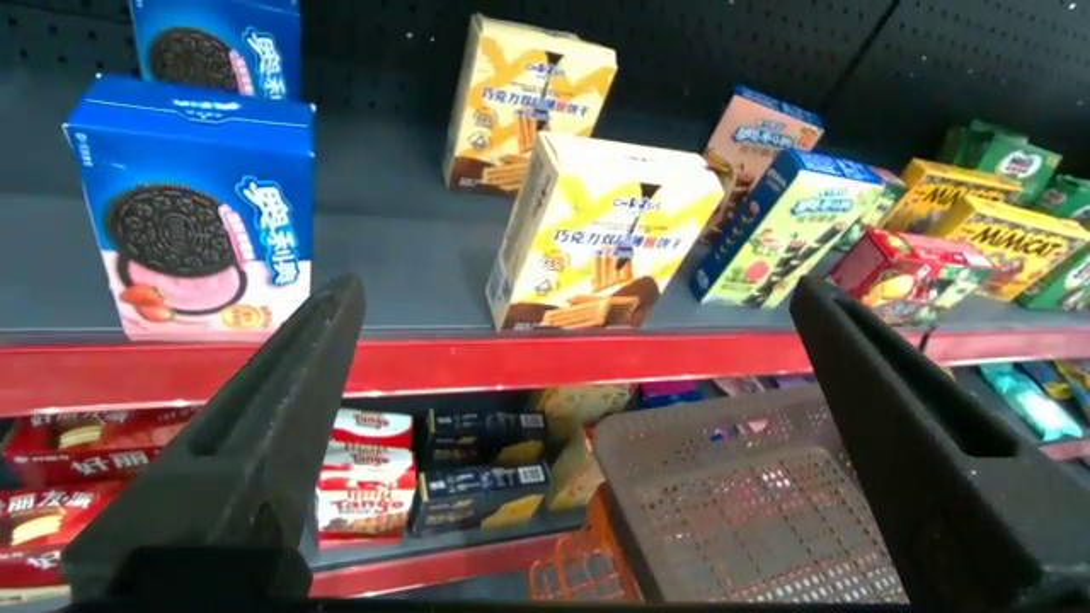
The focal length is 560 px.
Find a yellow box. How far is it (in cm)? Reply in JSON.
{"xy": [535, 82], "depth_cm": 44.0}
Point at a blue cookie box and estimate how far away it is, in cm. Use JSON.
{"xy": [210, 142], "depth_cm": 23.0}
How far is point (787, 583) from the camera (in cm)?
49.2
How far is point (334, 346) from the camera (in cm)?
10.4
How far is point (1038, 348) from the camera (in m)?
0.680
